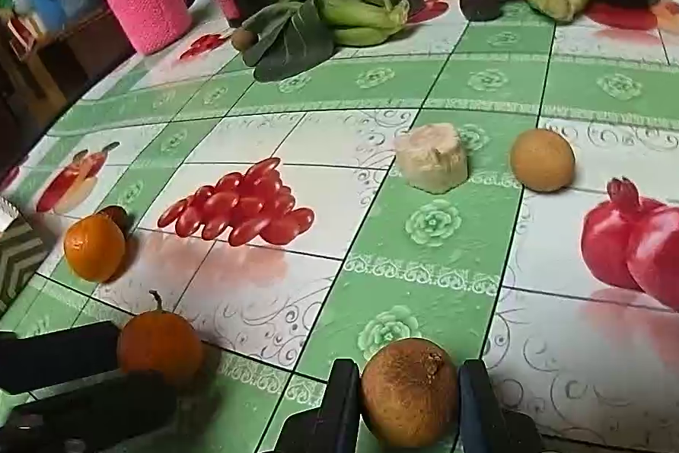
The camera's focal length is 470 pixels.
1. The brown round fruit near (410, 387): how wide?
2.4 centimetres
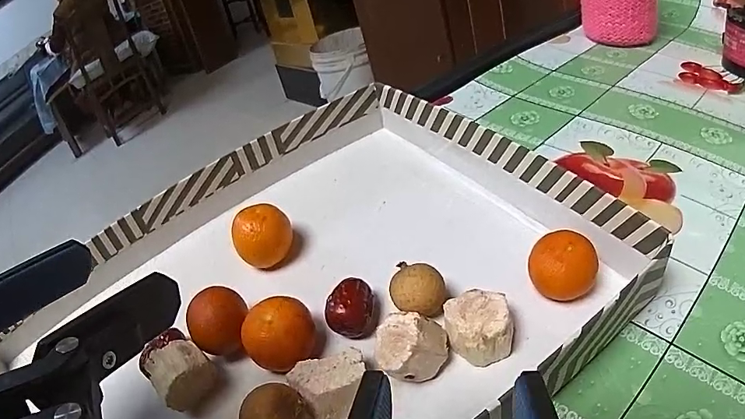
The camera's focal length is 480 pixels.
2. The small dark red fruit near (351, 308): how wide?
2.2 centimetres
